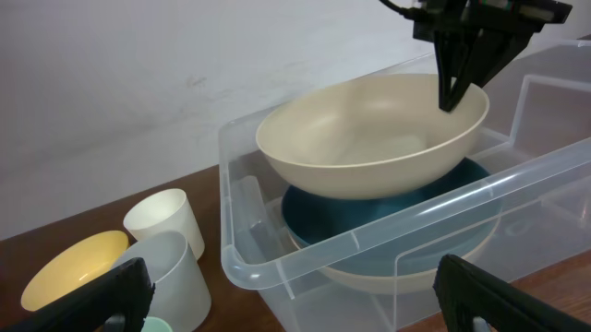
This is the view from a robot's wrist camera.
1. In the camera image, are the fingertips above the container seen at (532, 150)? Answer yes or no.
No.
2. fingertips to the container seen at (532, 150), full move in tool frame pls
It's 29.9 centimeters right, 7.5 centimeters down and 27.7 centimeters forward.
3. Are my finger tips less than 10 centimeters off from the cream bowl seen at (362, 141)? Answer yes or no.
no
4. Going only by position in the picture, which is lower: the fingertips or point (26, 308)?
Point (26, 308) is lower in the picture.
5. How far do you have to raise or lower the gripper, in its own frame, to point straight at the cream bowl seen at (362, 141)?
It's 5.1 centimeters down.
